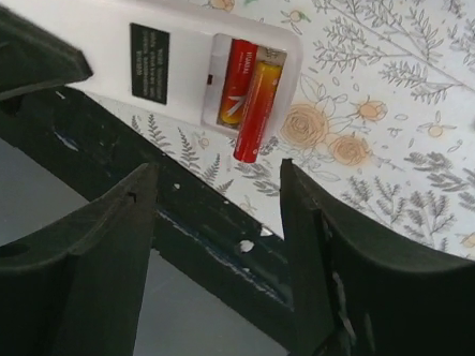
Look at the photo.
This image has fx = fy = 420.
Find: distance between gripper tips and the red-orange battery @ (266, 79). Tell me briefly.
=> The gap is 4.1 cm.
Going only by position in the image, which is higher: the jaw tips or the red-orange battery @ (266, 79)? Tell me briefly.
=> In the image, the red-orange battery @ (266, 79) appears higher than the jaw tips.
